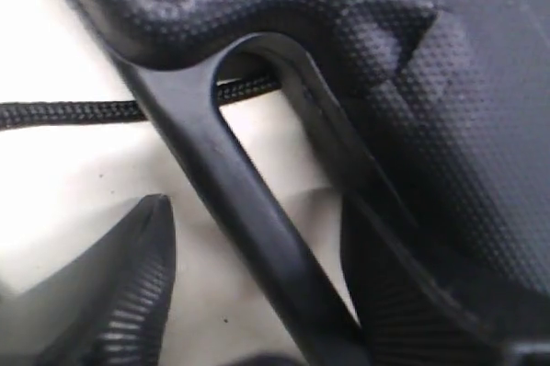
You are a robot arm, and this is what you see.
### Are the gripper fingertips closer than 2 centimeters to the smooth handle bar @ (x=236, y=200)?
nope

